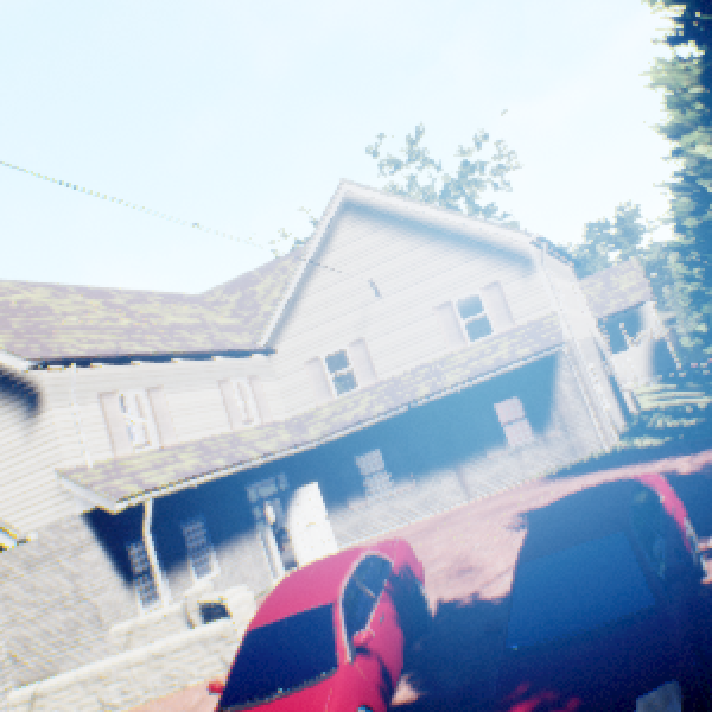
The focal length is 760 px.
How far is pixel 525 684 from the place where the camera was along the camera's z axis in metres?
7.38

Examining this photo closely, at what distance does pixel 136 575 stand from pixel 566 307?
15.7m

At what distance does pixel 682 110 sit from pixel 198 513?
62.7 feet

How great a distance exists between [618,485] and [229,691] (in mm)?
5224

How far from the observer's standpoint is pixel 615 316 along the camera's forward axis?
6608 cm

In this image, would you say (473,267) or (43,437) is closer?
(43,437)

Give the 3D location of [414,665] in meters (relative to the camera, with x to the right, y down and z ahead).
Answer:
(0.87, 4.05, 11.00)

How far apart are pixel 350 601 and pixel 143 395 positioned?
40.0 ft

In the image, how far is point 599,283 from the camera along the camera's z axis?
7000 centimetres

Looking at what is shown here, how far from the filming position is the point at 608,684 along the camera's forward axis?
6.82m

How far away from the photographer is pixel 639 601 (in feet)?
24.4

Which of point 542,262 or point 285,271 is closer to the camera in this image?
point 542,262

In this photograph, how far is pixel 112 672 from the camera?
14.5 m

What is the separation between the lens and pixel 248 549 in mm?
22901

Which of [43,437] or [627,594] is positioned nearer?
[627,594]

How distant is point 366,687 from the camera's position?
9471 millimetres

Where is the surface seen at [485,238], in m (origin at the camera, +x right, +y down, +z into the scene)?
(4.29, -3.90, 24.24)

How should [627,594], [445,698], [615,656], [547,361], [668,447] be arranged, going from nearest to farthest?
[615,656]
[627,594]
[445,698]
[668,447]
[547,361]

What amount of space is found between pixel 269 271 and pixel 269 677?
23983mm

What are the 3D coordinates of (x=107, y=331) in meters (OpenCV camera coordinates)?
(-6.82, -0.89, 22.52)

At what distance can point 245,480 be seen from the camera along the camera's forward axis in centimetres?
2387

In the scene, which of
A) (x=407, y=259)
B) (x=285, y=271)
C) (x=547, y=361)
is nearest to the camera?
(x=547, y=361)

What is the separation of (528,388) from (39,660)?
1427 centimetres
